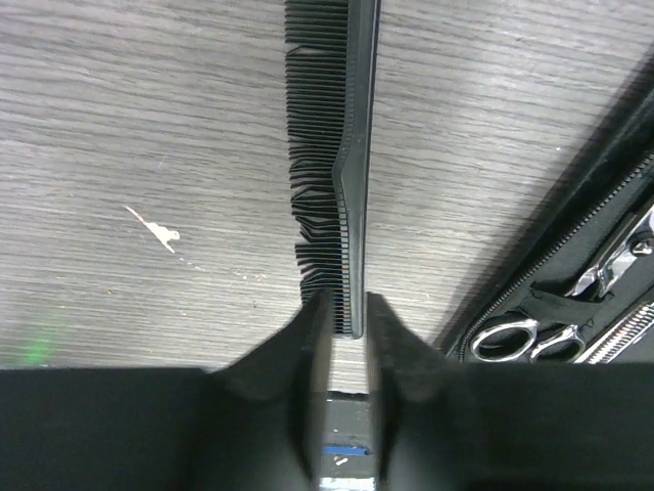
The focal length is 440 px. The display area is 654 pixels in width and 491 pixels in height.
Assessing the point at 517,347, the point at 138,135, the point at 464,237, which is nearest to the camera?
the point at 138,135

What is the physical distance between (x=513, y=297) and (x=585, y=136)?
0.061 meters

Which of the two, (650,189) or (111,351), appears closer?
(650,189)

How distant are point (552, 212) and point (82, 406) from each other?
14.2 cm

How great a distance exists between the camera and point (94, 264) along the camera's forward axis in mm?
172

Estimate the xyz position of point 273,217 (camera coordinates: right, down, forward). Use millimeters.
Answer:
(-18, -10, 153)

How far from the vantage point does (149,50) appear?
0.381 feet

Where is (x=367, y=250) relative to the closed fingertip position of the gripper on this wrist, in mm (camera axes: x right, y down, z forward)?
(9, -17, 13)

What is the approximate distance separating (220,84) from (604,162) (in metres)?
0.112

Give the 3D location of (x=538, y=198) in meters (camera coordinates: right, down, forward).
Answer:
(0.071, -0.016, 0.143)

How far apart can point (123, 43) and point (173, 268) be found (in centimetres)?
8.3

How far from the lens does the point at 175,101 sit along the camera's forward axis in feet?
0.412

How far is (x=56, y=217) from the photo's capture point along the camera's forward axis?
0.156 m

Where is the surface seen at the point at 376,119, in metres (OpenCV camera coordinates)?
(0.014, -0.036, 0.127)

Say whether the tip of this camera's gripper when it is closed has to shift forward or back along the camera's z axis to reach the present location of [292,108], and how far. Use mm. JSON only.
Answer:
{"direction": "back", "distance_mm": 24}

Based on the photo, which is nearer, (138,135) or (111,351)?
(138,135)

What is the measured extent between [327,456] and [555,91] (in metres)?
0.247

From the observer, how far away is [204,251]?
165 mm

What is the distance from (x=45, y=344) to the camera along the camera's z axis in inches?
8.24

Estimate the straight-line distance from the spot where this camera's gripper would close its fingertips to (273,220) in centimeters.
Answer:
3.7

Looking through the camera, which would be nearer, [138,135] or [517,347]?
[138,135]

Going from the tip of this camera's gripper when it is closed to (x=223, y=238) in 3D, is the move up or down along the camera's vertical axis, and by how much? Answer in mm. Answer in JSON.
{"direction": "up", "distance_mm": 21}

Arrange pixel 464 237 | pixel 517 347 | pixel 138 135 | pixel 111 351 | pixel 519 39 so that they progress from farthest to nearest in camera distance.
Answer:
pixel 111 351
pixel 517 347
pixel 464 237
pixel 138 135
pixel 519 39

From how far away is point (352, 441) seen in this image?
0.891 ft

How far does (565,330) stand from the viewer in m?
0.174

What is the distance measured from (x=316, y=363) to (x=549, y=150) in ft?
0.318

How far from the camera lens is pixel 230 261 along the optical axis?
0.168m
